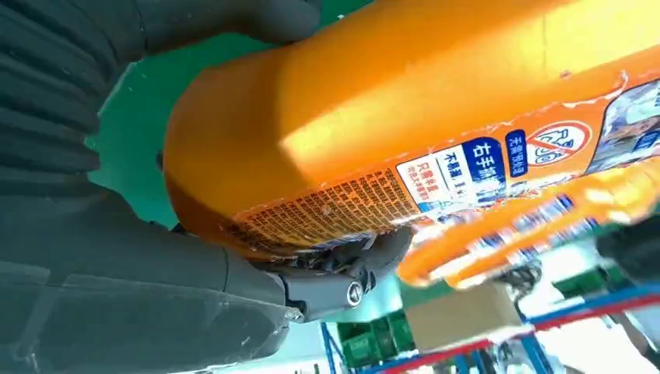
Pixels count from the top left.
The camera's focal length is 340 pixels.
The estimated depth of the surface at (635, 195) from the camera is thirty-three centimetres.
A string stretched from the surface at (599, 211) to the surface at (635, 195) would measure three centimetres.
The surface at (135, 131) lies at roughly nineteen centimetres from the camera.
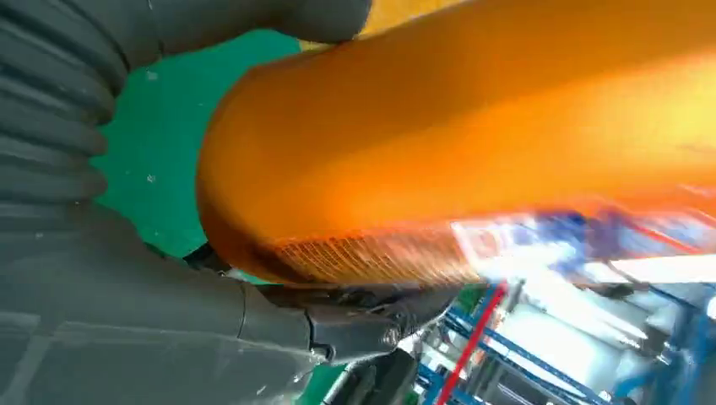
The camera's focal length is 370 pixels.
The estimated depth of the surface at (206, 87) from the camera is twenty-eight centimetres.
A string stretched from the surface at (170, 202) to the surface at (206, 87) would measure ten centimetres.
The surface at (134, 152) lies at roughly twenty-six centimetres from the camera.
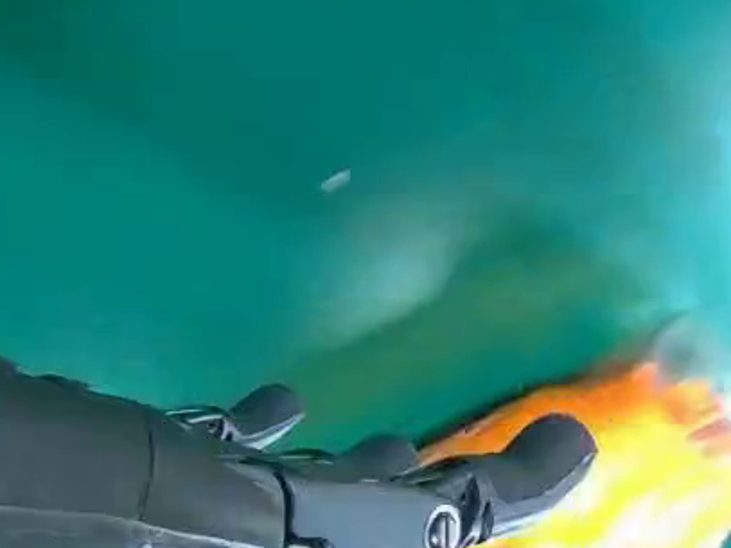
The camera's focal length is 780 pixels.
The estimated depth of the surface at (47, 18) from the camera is sixteen centimetres.
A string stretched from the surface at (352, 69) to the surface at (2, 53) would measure eight centimetres.
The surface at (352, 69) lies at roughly nineteen centimetres from the camera.
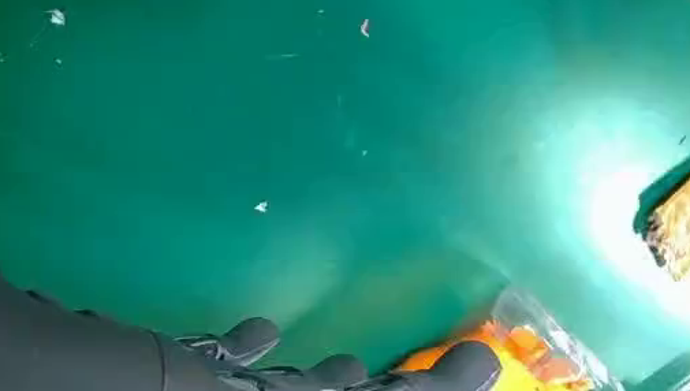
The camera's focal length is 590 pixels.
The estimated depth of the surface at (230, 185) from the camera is twenty-one centimetres.
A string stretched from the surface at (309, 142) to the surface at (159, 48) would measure seven centimetres.
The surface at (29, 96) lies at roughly sixteen centimetres from the camera.
